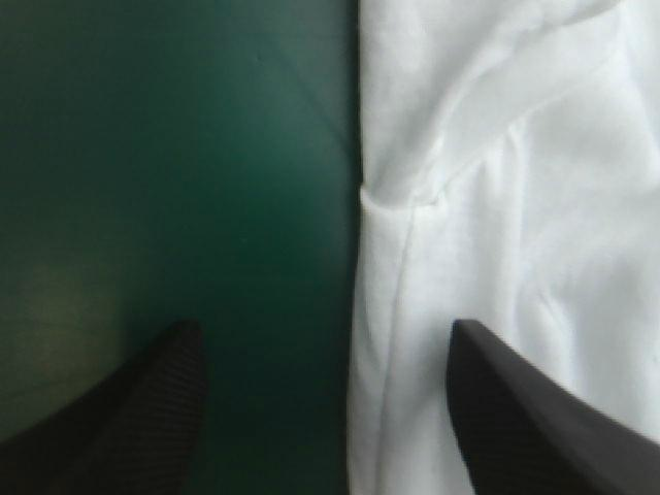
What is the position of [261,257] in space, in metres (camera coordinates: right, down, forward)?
(-0.017, 0.010, 0.137)

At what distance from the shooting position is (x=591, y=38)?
5.17 inches

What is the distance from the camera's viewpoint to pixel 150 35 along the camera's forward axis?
136 mm

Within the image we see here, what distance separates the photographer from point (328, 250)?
139mm

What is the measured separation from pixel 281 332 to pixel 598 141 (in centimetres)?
9.8

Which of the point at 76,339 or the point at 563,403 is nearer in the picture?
the point at 563,403

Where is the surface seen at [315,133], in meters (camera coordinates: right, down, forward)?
(-0.003, -0.024, 0.140)

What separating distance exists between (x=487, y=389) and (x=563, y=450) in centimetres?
2.7

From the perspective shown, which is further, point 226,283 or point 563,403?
point 226,283

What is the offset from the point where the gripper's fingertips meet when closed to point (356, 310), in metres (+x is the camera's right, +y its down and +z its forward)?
(0.006, -0.008, 0.013)

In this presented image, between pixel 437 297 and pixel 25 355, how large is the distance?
0.11m

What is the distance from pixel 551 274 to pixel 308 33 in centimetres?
9.2

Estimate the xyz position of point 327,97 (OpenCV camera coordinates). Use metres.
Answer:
(0.000, -0.034, 0.140)

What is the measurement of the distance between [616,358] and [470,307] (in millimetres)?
44

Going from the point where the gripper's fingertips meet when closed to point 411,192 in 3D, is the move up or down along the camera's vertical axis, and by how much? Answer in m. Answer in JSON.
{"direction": "up", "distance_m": 0.039}

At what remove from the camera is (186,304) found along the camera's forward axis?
0.450 ft

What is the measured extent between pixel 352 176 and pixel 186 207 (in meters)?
0.05

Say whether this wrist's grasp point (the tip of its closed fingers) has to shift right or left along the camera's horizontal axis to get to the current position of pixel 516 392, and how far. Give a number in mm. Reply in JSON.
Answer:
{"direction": "right", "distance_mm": 30}

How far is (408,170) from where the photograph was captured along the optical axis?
12.7cm

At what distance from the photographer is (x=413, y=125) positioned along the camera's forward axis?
12.9cm

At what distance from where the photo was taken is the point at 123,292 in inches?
5.36

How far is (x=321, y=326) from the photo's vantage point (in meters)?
0.14

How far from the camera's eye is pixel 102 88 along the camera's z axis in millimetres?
136

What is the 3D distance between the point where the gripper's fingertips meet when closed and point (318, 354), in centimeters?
2.0
